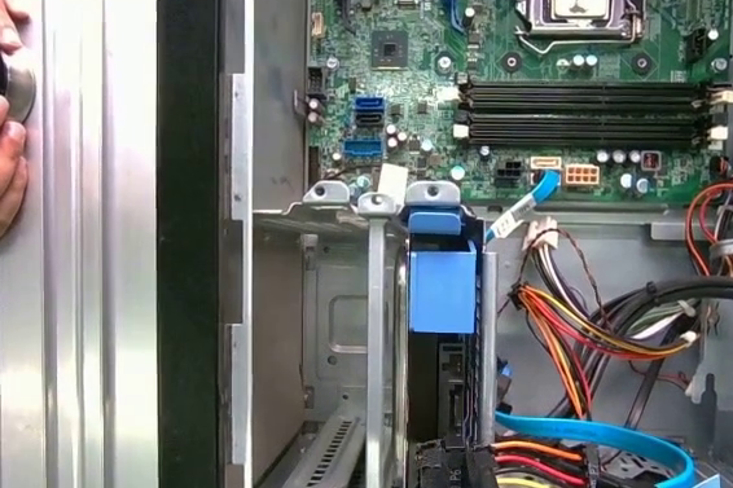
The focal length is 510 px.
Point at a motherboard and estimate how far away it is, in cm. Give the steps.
Location: (482, 75)
Opposite edges: (308, 82), (725, 82)
Span in pixels = 725 - 308 = 417 px
True span ≈ 24.1 cm
Distance from the camera = focal length · true span / span in pixels = 510 · 24.1 / 417 = 29.5 cm
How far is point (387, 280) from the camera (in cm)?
17.4
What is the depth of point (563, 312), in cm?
25.3
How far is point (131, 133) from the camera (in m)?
0.33
